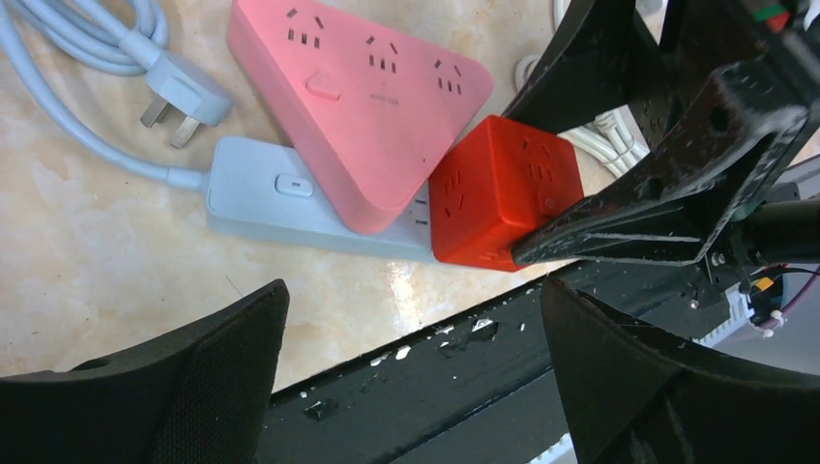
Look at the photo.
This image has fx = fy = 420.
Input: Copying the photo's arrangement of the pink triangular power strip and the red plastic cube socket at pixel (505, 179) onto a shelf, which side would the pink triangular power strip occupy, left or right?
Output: Left
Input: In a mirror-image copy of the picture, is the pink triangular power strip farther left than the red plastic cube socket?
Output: No
